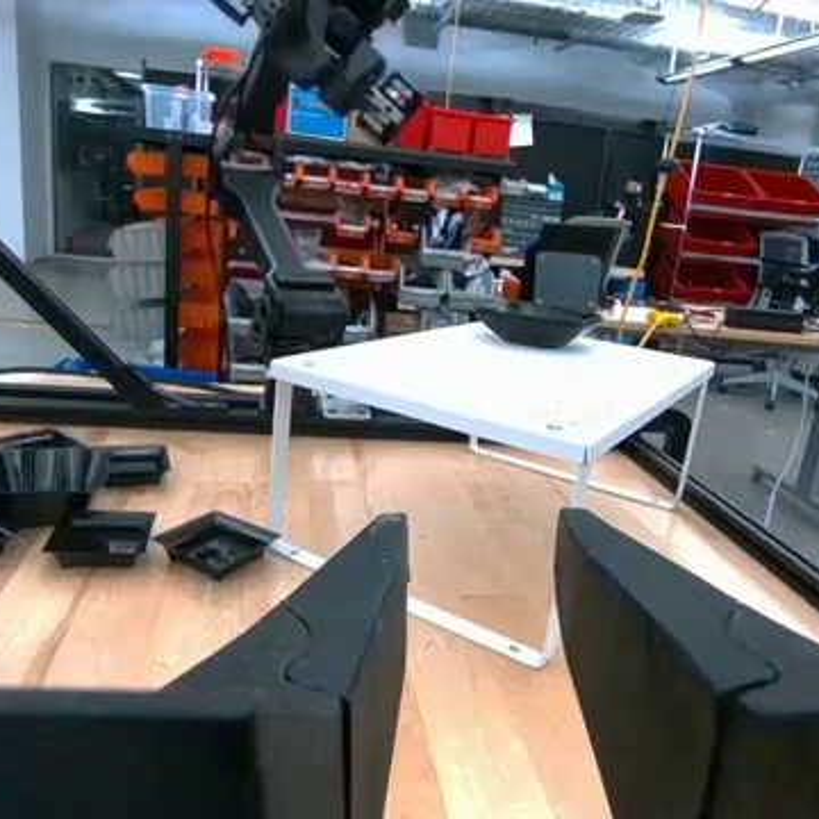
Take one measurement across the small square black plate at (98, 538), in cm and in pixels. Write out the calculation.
True size ≈ 6.1 cm
Opposite edges: (48, 540), (146, 540)
Apparent size = 146 − 48 = 98 px
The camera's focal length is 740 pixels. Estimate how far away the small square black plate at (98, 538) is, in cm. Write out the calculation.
Depth = focal length × true size ÷ apparent size = 740 × 6.1 ÷ 98 = 46.1 cm
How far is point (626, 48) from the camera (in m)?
4.53
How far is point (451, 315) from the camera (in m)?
2.23
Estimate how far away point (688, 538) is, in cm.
61.5
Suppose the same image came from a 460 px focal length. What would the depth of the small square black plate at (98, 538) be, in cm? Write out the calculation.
Depth = focal length × true size ÷ apparent size = 460 × 6.1 ÷ 98 = 28.6 cm
